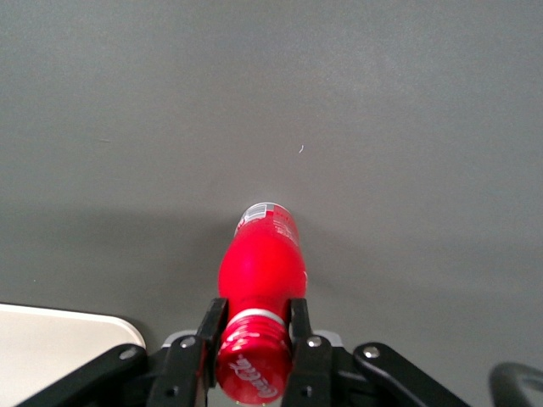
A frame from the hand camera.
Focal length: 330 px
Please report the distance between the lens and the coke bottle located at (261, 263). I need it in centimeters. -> 16.7 cm
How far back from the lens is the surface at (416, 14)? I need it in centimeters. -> 26.1 cm
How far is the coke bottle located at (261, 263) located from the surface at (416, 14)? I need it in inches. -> 9.4 in
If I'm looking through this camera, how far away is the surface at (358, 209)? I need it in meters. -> 0.290 m
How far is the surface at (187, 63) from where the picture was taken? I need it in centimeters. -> 26.4 cm
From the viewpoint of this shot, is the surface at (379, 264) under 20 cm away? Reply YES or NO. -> NO
